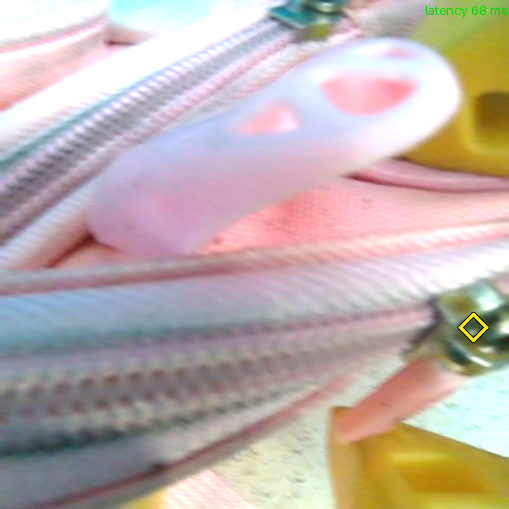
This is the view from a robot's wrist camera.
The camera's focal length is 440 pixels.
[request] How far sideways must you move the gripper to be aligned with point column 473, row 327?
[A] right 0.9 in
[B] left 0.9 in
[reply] A
